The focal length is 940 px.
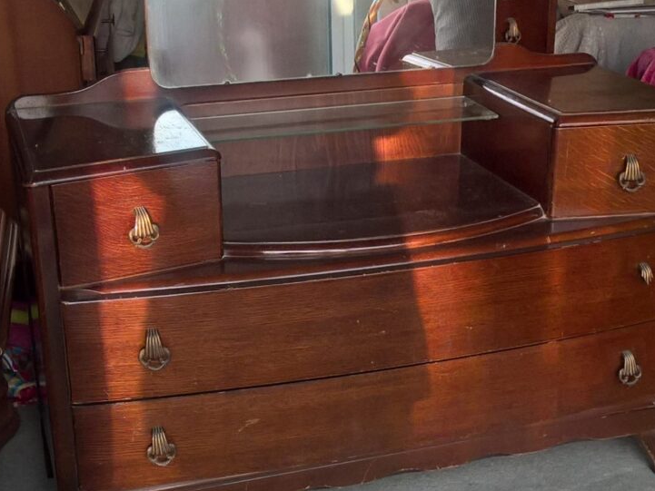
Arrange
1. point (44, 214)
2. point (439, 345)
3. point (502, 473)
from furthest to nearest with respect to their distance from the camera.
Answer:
point (502, 473) > point (439, 345) > point (44, 214)

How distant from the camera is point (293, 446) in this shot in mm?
1514

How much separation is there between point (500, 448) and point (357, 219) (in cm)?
48

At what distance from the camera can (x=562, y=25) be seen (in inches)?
120

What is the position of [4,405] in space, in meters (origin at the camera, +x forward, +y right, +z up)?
(1.91, -0.66, -0.33)

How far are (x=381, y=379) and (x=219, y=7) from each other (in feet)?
2.26

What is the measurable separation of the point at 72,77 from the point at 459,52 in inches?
31.9

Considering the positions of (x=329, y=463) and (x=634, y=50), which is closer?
(x=329, y=463)

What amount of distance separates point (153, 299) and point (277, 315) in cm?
19

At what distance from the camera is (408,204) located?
1596 millimetres

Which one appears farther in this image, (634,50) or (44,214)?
(634,50)

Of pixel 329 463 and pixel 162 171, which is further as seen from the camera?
pixel 329 463

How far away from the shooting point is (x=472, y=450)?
64.0 inches

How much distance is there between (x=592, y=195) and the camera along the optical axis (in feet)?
5.12

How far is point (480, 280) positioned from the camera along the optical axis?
1.50 m

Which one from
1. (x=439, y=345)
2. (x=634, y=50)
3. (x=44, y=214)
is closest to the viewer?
(x=44, y=214)

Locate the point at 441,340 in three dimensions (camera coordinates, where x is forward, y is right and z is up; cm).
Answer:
(152, 19, -16)

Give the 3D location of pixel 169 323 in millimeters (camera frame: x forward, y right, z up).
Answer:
(1378, -232, -115)

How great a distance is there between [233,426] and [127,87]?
60cm

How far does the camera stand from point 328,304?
144cm

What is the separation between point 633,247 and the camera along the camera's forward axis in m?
1.58

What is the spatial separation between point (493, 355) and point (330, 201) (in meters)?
0.38

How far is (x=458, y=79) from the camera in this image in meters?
1.78
